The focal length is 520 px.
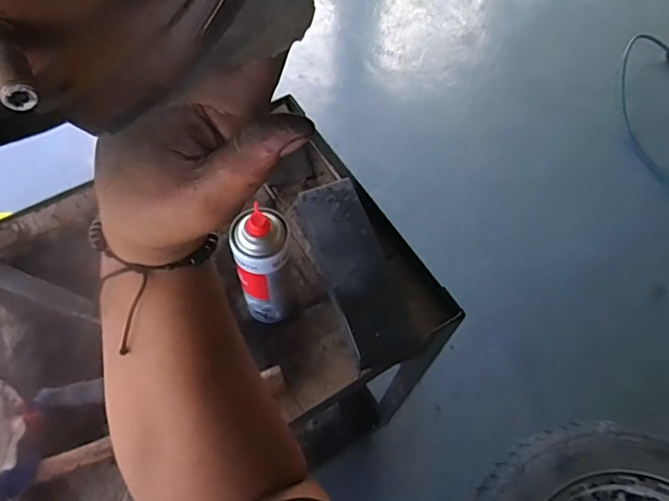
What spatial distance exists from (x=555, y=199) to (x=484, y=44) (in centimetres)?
77.6

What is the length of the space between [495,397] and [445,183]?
2.357 ft

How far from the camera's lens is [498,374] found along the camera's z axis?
152.9 cm

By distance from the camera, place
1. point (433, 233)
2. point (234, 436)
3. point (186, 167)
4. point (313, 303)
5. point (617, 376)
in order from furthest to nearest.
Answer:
point (433, 233), point (617, 376), point (313, 303), point (234, 436), point (186, 167)

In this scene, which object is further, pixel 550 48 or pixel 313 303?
pixel 550 48

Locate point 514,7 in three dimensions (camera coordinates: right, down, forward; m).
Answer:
(0.766, -1.037, 2.225)

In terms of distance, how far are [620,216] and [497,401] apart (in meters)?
0.727

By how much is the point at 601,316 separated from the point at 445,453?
0.657 metres

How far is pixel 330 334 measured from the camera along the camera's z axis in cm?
71.6

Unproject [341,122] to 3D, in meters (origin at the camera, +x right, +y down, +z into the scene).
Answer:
(0.027, -0.482, 1.960)

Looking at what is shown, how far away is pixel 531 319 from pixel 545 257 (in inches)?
9.08

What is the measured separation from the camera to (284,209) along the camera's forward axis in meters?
0.800

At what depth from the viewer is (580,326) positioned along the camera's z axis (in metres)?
1.587

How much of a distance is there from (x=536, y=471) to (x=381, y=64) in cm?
157.4

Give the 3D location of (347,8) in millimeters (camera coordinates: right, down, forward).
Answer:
(58, -1100, 2375)

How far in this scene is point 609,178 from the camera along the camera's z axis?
5.651ft

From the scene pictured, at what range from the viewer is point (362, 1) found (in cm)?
235.1

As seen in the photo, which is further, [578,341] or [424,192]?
[424,192]

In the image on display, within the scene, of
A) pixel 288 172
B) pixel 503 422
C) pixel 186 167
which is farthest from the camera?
pixel 503 422

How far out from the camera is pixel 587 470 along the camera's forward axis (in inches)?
44.99

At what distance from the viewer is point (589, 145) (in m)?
1.791

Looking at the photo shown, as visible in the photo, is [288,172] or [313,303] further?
[288,172]

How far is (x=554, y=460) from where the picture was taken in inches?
44.73
